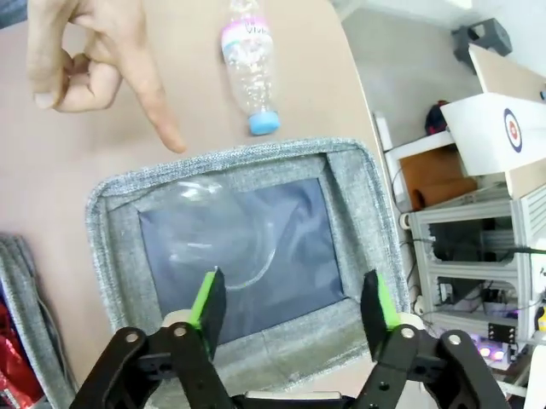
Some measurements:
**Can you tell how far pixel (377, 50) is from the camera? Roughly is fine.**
~169 cm

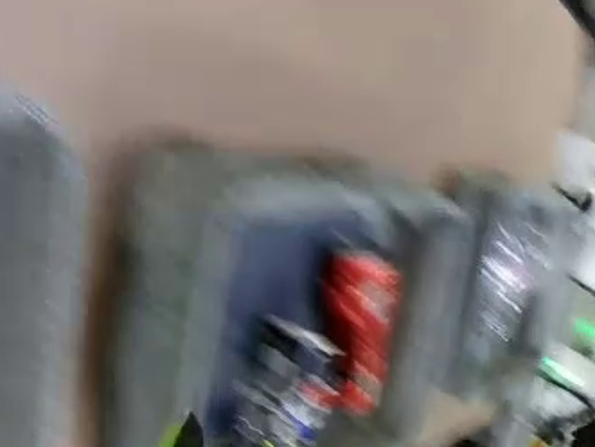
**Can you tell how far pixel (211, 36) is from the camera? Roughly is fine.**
~37 cm

